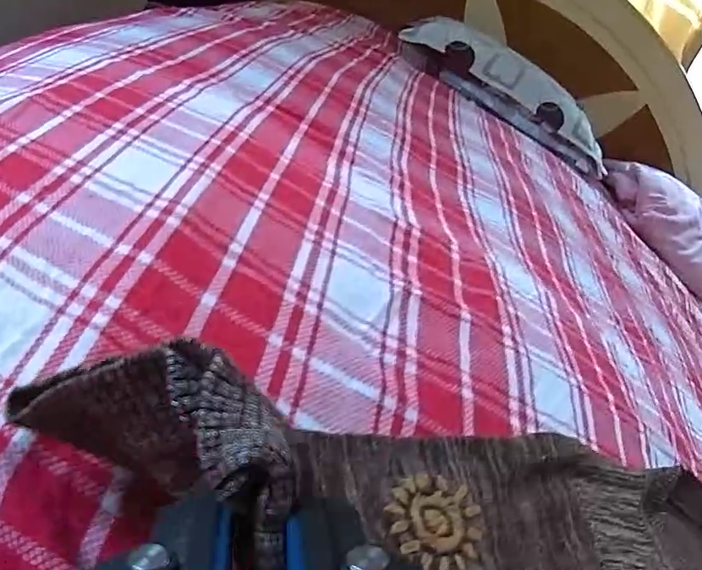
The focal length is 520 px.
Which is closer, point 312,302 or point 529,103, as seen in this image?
point 312,302

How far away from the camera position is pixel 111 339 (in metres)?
0.22

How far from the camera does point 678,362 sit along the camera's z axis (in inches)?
25.28

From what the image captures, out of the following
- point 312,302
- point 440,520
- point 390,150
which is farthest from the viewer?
point 390,150

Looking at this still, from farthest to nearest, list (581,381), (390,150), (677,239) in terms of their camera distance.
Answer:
(677,239) → (390,150) → (581,381)

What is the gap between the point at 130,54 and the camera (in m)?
0.49

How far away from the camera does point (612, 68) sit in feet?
4.60

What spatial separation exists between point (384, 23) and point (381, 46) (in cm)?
35.5

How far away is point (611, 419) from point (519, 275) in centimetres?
17.7

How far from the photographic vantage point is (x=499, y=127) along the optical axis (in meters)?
1.11

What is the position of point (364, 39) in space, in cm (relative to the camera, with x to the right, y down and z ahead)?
(5.4, -60.7, 118.1)

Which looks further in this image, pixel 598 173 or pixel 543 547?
pixel 598 173

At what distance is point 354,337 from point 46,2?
149.3 cm

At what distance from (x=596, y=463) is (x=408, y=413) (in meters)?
0.16

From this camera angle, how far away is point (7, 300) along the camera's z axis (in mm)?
199

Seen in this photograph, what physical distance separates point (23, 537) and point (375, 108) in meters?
0.70

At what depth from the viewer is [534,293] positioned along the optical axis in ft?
1.64

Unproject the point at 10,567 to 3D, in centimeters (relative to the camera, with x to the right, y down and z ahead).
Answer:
(-11.0, 9.4, 12.4)

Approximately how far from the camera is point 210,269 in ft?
0.94

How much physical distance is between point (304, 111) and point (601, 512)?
1.633 ft

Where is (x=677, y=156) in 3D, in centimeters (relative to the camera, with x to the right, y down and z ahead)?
(113.4, -45.2, 147.5)

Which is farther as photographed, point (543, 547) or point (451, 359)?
point (451, 359)

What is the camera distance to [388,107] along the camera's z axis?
76.5 cm
